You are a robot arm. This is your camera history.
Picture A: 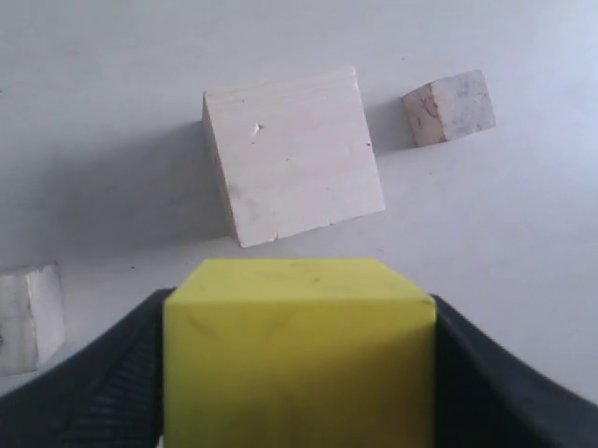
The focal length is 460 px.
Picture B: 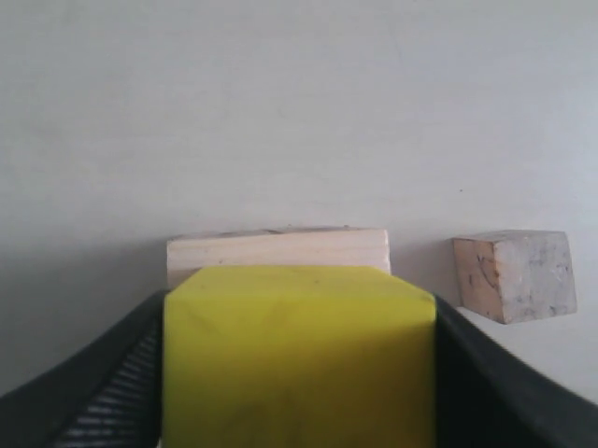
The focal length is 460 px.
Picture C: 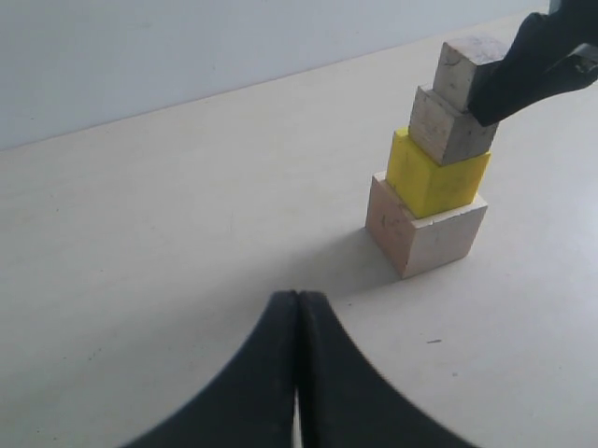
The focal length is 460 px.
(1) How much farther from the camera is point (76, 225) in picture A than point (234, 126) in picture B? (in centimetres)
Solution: 4.4 cm
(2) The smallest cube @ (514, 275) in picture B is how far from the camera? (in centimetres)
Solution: ~21.6 cm
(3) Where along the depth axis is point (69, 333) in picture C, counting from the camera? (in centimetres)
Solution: ~43.2 cm
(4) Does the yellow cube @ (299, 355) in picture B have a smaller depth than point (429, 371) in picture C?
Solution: Yes
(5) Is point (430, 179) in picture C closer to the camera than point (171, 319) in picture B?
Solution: No
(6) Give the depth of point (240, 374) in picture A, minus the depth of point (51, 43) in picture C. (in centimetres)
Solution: -46.5 cm
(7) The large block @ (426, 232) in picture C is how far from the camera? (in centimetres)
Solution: ~42.3 cm
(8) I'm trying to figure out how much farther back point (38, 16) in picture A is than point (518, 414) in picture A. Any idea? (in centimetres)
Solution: ~21.2 cm
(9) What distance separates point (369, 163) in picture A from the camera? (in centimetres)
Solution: ~24.1 cm
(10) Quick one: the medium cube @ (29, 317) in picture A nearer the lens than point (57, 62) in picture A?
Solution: Yes
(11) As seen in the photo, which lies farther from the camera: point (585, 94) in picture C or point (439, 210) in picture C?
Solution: Point (585, 94) in picture C
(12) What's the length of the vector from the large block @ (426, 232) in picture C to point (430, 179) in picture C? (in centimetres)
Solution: ~6.0 cm
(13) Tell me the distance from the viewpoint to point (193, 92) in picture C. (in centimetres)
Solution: ~69.4 cm
